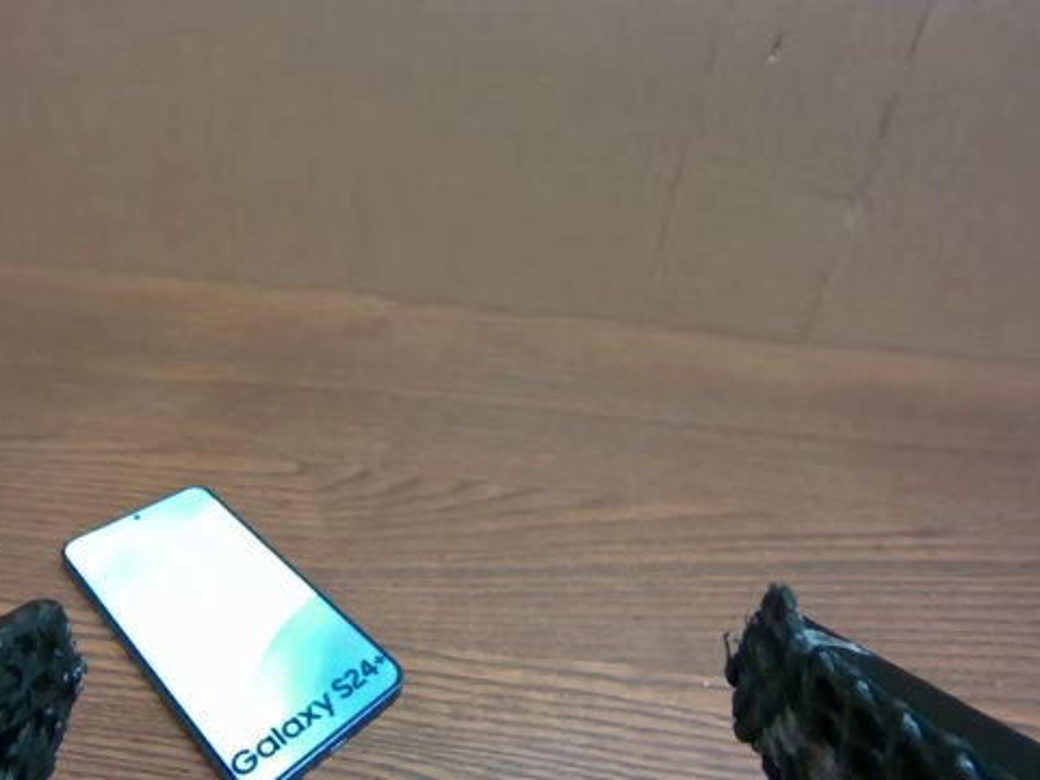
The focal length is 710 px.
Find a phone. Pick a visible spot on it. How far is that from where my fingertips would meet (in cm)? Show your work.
Where the fingertips would meet: at (413, 640), depth ≈ 9.5 cm
Phone: at (271, 674), depth ≈ 27.0 cm
Forward = object depth − fingertip depth = 27.0 − 9.5 = 17.5 cm
Right of the fingertips ≈ -5.6 cm
Down from the fingertips ≈ 7.6 cm
Straight-line distance = √(forward² + right² + down²) = √(17.5² + (-5.6)² + 7.6²) = 19.9 cm
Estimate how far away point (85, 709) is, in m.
0.261
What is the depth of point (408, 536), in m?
0.358
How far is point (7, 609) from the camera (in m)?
0.297
